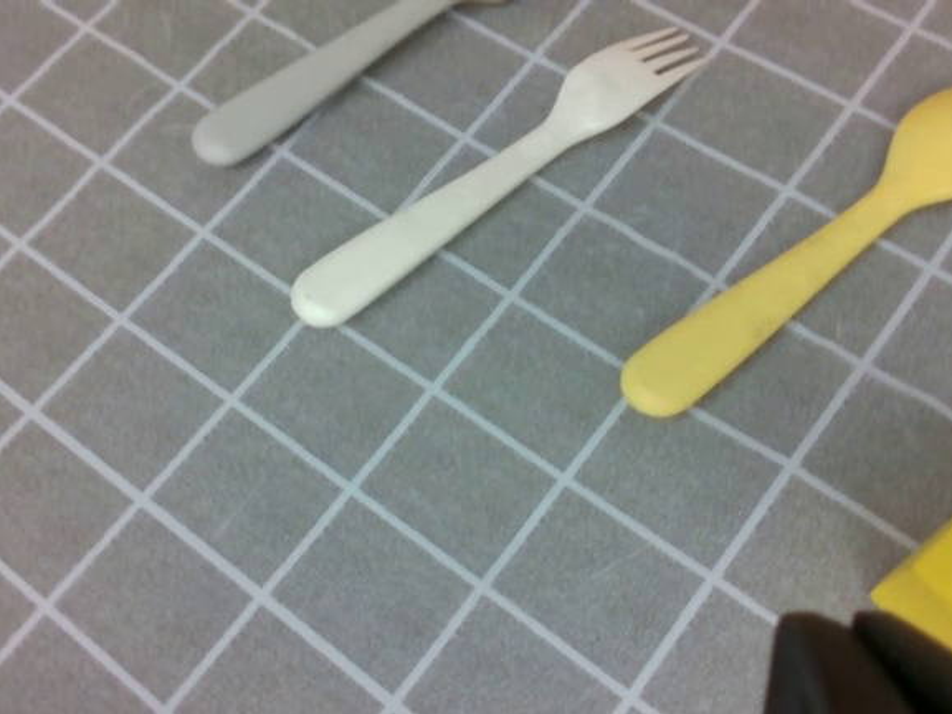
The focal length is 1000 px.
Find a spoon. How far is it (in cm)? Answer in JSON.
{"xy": [931, 164], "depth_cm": 30.0}
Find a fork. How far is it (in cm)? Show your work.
Position in the image: (615, 81)
Edge pixels: (297, 311), (683, 33)
Size in the image = √((683 - 297)² + (311 - 33)²) = 476 px
Actual size ≈ 16.2 cm
Depth = focal length × actual size / size in the image = 1000 × 16.2 / 476 = 34.0 cm
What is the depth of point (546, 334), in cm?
30.2
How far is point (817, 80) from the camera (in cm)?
32.7
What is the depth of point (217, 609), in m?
0.280
